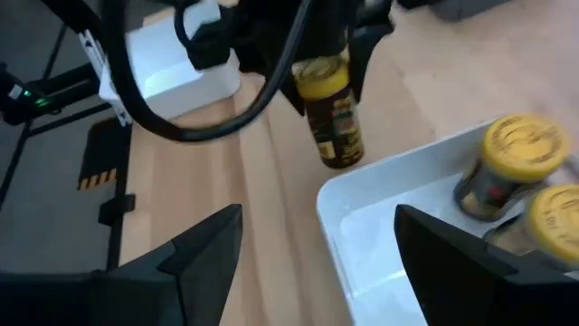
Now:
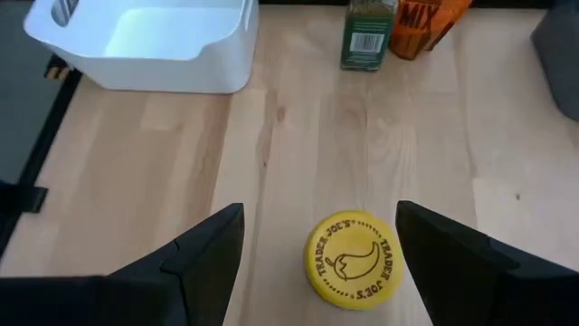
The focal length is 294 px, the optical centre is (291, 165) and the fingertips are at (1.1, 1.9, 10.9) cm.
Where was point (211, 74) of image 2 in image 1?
[215, 87]
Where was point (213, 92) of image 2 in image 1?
[220, 99]
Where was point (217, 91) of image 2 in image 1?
[222, 97]
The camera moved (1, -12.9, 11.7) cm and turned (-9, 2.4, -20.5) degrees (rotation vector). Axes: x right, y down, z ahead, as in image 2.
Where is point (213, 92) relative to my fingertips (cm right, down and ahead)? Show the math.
Same point in image 1: (220, 99)
Lens distortion: small
Corrected for the turn = (220, 99) rotated by (9, -2.4, 20.5) degrees = (241, 23)
Shift in y = 23 - 92 = -69 px
Pixels from centre = 23 - 165 = -142 px
Depth = (focal length × move down - pixels from centre × move ahead) / shift = (294 × (-12.9) - (-142) × 11.7) / (-69) = (-3792.6 - (-1661.4)) / (-69) = -2131.2 / (-69) = 30.9 cm
Right of the camera = (x - centre x) × depth / focal length = (213 - 291) × 30.9 / 294 = -8.2 cm
Down from the camera = (y - centre y) × depth / focal length = (92 - 165) × 30.9 / 294 = -7.7 cm
From the fingertips = (right, down, depth) - fingertips = (-8.2, -7.7, 30.9) - (1.1, 1.9, 10.9) = (-9.3, -9.6, 20.0) cm
Would the fingertips close on that exact spot? no
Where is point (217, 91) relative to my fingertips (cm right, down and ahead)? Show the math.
Same point in image 1: (222, 97)
Lens distortion: small
Corrected for the turn = (222, 97) rotated by (9, -2.4, 20.5) degrees = (244, 22)
Shift in y = 22 - 91 = -69 px
Pixels from centre = 22 - 165 = -143 px
Depth = (focal length × move down - pixels from centre × move ahead) / shift = (294 × (-12.9) - (-143) × 11.7) / (-69) = (-3792.6 - (-1673.1)) / (-69) = -2119.5 / (-69) = 30.7 cm
Right of the camera = (x - centre x) × depth / focal length = (217 - 291) × 30.7 / 294 = -7.7 cm
Down from the camera = (y - centre y) × depth / focal length = (91 - 165) × 30.7 / 294 = -7.7 cm
From the fingertips = (right, down, depth) - fingertips = (-7.7, -7.7, 30.7) - (1.1, 1.9, 10.9) = (-8.8, -9.6, 19.8) cm
Would the fingertips close on that exact spot? no
